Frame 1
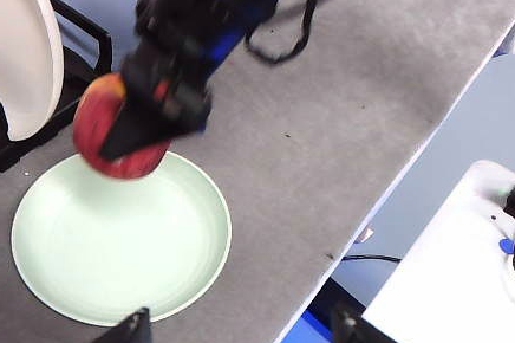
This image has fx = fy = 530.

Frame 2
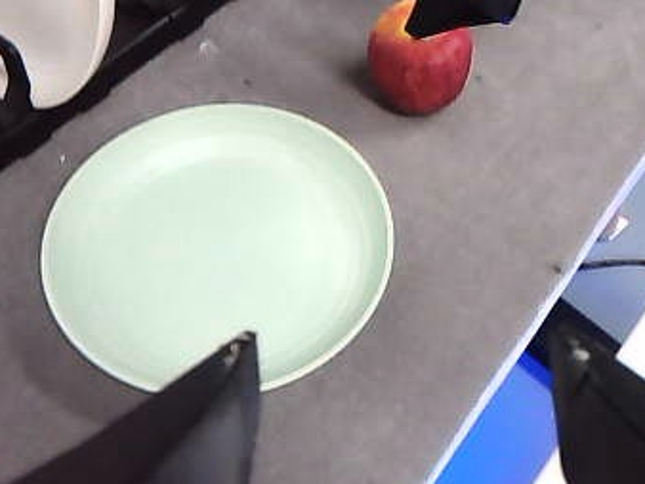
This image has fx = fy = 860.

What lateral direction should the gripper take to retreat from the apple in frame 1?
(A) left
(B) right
B
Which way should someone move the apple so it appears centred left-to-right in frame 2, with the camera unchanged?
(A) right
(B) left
B
